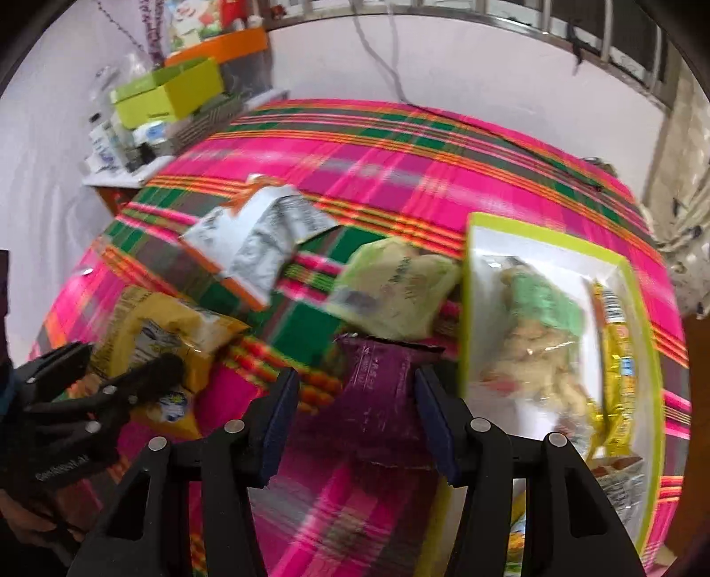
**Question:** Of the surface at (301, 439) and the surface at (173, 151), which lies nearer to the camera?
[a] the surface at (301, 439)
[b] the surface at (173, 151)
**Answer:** [a] the surface at (301, 439)

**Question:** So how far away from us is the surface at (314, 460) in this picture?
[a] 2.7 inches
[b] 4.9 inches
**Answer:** [b] 4.9 inches

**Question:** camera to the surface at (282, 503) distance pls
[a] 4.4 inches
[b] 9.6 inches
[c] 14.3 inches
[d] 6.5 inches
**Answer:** [a] 4.4 inches

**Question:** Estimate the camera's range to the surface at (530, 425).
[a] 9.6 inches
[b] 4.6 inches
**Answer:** [b] 4.6 inches

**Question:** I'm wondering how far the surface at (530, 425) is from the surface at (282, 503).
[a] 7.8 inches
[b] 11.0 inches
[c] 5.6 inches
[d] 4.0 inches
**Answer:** [c] 5.6 inches

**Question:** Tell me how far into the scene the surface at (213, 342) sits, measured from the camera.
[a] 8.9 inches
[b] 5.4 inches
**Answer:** [b] 5.4 inches

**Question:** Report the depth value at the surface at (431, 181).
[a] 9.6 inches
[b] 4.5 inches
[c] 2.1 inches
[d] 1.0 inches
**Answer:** [a] 9.6 inches

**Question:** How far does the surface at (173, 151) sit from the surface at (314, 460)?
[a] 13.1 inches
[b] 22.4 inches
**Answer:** [b] 22.4 inches

